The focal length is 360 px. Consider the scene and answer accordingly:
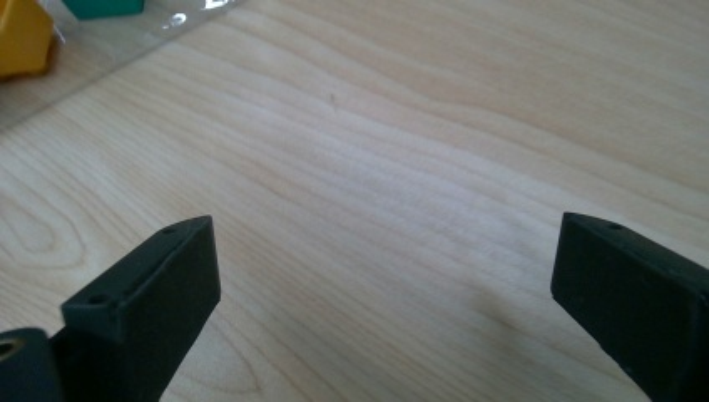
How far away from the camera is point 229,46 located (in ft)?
0.542

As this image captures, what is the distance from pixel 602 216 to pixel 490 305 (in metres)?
0.052

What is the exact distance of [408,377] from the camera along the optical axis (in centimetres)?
10.5

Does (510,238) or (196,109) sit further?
(196,109)

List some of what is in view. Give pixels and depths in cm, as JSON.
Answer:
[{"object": "yellow block", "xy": [20, 39], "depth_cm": 15.3}]

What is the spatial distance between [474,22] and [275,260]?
13.7cm

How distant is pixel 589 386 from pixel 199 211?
0.441 ft

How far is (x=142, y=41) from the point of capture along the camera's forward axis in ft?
0.554

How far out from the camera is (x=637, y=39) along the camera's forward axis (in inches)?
6.19

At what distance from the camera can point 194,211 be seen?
0.130 meters

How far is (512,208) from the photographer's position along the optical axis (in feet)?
0.414

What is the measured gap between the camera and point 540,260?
0.118 metres

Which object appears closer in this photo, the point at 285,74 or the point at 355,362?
the point at 355,362

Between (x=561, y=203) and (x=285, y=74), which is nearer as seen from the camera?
(x=561, y=203)

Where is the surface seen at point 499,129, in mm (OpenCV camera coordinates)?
(56, -27, 140)

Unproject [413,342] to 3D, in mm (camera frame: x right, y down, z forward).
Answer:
(18, 42, 109)

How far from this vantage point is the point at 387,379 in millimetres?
105

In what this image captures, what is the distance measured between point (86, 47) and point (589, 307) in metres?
0.220
